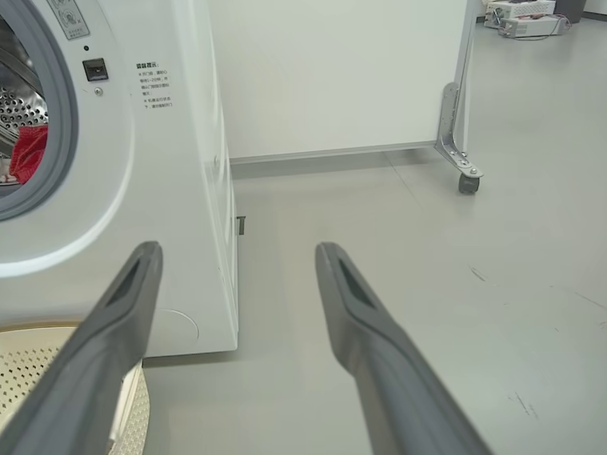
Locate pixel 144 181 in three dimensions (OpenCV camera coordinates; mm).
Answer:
(-170, -49, 400)

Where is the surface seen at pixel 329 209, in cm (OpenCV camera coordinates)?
(5.8, -4.3, 95.3)

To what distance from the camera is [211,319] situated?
0.54m

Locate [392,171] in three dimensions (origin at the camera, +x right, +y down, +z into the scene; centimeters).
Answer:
(22.9, -14.8, 110.9)

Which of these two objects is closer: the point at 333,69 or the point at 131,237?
the point at 131,237

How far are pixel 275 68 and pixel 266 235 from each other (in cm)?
40.1

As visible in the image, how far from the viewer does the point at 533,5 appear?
259.1cm

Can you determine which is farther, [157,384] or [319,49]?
[319,49]

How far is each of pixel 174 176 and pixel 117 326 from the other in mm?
356

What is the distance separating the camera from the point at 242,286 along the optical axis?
0.73 metres

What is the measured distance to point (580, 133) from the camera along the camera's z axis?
126.8 cm

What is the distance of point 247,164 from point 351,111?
1.073 feet

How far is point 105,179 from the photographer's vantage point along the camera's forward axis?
407mm

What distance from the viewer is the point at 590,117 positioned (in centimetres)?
137.6

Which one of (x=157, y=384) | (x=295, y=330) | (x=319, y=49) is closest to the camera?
(x=157, y=384)

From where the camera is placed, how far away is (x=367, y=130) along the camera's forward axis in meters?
1.06

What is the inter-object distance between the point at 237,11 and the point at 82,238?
65.2 cm

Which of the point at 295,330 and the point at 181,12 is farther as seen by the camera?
the point at 295,330

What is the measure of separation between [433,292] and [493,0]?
2720mm

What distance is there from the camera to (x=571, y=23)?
265.2 centimetres

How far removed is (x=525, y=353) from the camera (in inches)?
24.77

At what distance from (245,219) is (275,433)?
50.9 centimetres

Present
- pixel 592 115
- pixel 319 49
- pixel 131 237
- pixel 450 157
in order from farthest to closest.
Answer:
pixel 592 115
pixel 450 157
pixel 319 49
pixel 131 237
